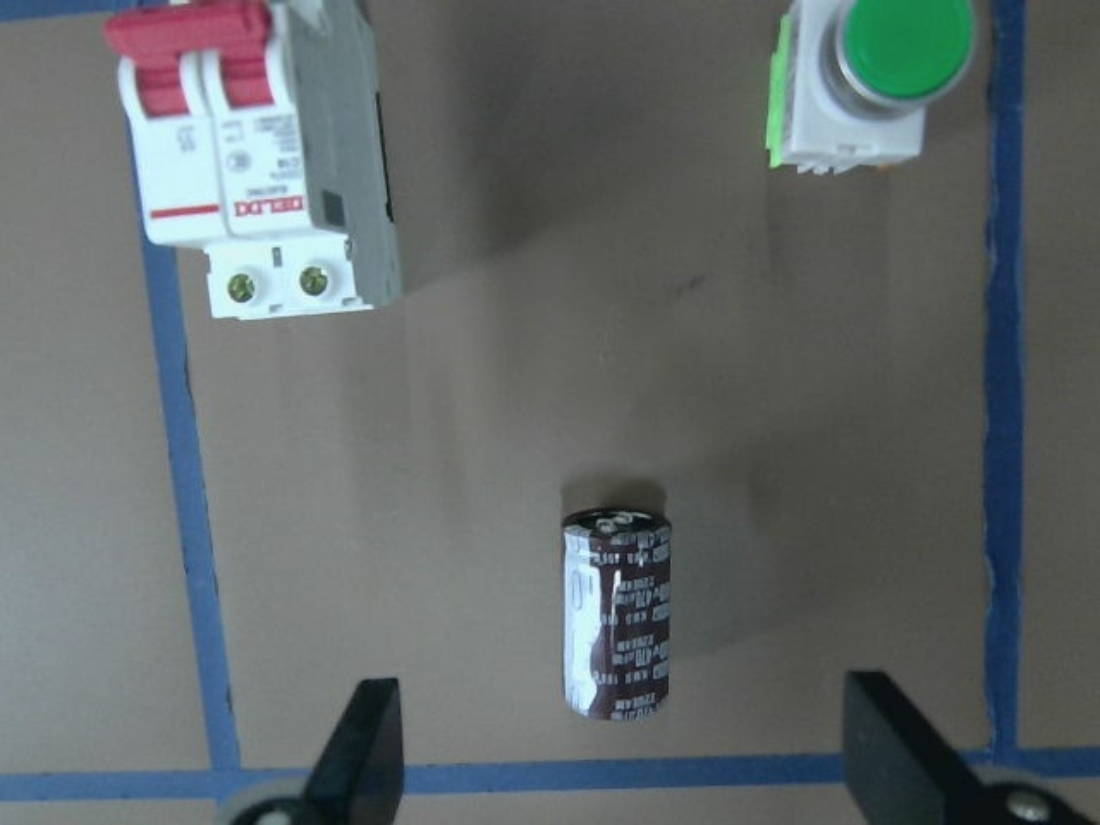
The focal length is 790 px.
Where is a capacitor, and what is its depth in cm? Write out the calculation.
Position in the image: (616, 545)
Edges: (617, 509), (617, 719)
Size in the image = 719 - 509 = 210 px
Physical size ≈ 5.6 cm
Depth = focal length · physical size / size in the image = 790 · 5.6 / 210 = 21.1 cm
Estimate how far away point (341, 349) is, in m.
0.231
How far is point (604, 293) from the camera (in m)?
0.225
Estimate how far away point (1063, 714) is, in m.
0.235
